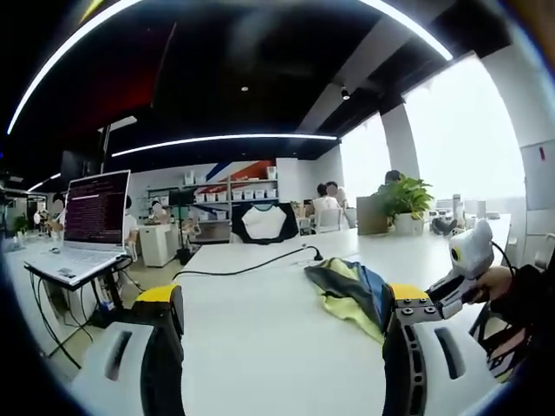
> Find the depth of the surface at x=304, y=286. Measure in feet.
1.5ft
> Which is further off, the surface at x=222, y=60 or the surface at x=243, y=334?
the surface at x=222, y=60
> Which of the surface at x=377, y=134 and the surface at x=157, y=219 is at the greater distance from the camera?
the surface at x=157, y=219
